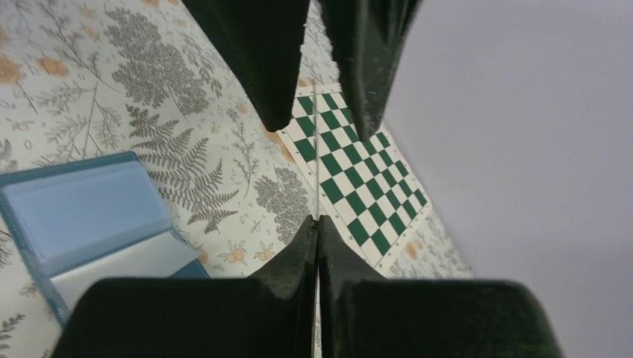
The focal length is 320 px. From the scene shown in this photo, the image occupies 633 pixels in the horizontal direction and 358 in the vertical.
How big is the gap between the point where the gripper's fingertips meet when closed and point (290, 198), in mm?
281

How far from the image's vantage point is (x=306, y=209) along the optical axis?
0.438m

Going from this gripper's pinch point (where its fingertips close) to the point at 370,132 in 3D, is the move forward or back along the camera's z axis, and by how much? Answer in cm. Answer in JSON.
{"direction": "back", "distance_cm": 2.6}

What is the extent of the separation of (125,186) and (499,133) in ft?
2.051

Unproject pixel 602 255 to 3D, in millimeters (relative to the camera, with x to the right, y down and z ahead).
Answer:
(493, 127, 557)

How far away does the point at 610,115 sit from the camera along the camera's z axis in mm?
515

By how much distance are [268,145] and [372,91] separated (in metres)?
0.344

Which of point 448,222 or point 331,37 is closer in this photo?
point 331,37

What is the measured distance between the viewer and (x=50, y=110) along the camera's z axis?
27.6 cm

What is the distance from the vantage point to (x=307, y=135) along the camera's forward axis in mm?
519

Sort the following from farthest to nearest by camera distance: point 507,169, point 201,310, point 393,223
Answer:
point 507,169 > point 393,223 > point 201,310

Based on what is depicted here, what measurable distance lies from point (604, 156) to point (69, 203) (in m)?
0.725

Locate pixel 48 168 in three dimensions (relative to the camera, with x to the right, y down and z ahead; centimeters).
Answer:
(-21.3, -1.1, 25.1)

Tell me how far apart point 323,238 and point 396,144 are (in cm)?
66.3

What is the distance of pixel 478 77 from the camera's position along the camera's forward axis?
2.037ft

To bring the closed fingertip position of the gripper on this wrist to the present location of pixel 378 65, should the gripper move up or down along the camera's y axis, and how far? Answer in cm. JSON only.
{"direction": "up", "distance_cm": 5.9}

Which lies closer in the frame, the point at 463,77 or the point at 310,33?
the point at 463,77

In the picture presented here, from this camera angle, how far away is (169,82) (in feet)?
1.243

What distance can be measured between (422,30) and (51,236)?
696mm

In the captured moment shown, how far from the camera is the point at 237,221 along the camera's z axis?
354 mm

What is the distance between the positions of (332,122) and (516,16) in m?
0.375

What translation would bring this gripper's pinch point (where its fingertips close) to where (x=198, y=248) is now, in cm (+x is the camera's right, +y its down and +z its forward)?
(-11.5, 4.5, 16.0)

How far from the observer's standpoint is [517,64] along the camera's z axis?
0.579 meters

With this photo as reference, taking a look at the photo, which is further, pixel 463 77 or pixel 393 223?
pixel 463 77

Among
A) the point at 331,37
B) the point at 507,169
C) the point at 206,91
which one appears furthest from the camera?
the point at 507,169

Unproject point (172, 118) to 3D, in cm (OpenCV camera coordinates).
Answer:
(-16.4, -7.2, 36.0)

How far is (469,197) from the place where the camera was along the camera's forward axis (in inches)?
26.54
